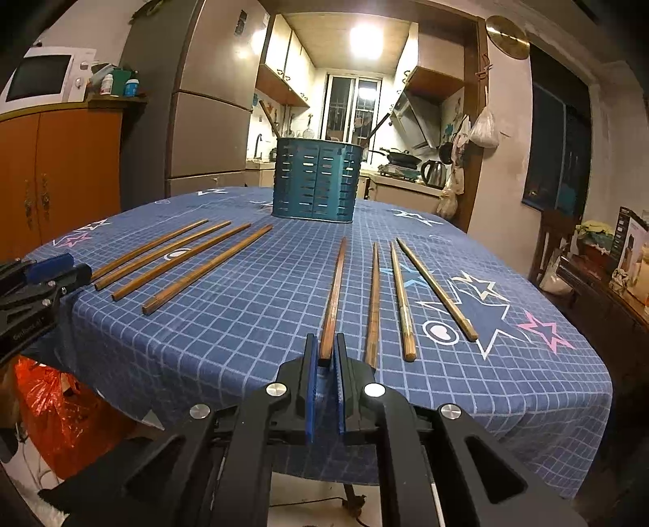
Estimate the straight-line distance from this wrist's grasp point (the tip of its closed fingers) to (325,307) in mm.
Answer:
51

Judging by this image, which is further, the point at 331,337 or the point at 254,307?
the point at 254,307

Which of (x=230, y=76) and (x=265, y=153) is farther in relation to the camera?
(x=265, y=153)

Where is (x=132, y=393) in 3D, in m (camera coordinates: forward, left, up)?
(0.130, 0.142, -0.087)

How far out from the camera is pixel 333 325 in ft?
0.509

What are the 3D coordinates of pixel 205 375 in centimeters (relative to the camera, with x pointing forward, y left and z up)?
(11.0, 6.0, -5.0)

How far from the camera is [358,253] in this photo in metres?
0.295

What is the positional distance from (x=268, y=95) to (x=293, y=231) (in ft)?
9.844

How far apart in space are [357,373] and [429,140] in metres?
2.365

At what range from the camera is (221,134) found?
3.136ft

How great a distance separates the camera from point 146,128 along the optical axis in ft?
2.283

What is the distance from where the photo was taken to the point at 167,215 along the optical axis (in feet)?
1.259

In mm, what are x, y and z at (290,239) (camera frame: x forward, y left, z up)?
(313, 41, 46)

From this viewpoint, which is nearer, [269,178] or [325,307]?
[325,307]

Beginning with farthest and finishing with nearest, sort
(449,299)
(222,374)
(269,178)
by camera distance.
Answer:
1. (269,178)
2. (449,299)
3. (222,374)

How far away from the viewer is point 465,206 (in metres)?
1.274

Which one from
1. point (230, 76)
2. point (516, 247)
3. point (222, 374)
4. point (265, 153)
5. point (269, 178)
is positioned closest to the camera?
point (222, 374)

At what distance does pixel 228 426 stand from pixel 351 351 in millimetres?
89

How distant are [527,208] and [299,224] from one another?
62.84 inches

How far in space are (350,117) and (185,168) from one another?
3063 mm

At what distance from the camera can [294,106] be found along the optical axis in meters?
2.899

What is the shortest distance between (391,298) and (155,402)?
198 millimetres

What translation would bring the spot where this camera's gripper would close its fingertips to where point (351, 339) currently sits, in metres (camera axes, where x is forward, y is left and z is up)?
(0.019, -0.016, -0.002)

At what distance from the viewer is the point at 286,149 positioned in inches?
14.96

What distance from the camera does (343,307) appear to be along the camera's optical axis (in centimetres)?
18.1

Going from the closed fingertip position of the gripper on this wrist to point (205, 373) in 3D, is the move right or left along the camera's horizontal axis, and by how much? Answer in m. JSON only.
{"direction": "left", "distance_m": 0.061}

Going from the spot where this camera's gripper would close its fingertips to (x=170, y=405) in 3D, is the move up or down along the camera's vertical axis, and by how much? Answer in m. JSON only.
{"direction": "down", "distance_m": 0.046}
